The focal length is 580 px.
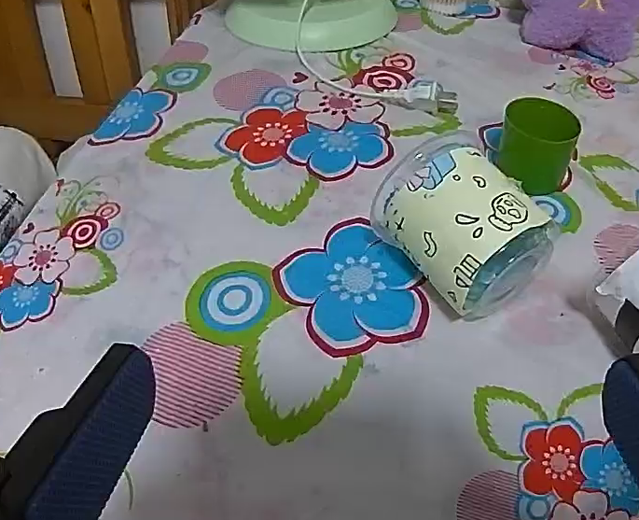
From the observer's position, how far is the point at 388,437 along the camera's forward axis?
9.86 inches

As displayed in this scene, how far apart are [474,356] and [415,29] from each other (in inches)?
14.98

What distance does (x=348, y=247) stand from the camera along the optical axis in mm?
332

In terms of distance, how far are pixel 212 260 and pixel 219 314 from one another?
0.04 m

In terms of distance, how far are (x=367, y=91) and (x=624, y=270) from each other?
0.875 ft

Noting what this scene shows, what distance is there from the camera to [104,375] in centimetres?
10.1

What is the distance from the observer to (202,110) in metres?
0.43

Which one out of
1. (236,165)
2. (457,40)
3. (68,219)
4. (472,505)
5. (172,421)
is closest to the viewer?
(472,505)

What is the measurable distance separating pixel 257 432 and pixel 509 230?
0.485ft

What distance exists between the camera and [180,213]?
0.35 metres

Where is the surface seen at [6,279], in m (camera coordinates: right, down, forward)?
(-0.189, 0.017, 0.311)

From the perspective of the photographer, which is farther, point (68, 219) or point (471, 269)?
point (68, 219)

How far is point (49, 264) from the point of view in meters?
0.32

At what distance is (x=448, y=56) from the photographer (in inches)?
19.57

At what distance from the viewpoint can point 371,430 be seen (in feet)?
0.83

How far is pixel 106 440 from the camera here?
0.09 meters

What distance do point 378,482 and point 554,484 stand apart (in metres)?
0.08

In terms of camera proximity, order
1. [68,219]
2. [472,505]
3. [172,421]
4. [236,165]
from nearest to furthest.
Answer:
[472,505], [172,421], [68,219], [236,165]

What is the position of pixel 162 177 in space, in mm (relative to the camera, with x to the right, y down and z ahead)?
(-107, -53, 376)

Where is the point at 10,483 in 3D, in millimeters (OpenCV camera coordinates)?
(-45, 33, 71)

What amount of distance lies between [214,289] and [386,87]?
0.799 feet

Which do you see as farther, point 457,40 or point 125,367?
point 457,40

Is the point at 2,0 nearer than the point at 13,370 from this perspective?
No
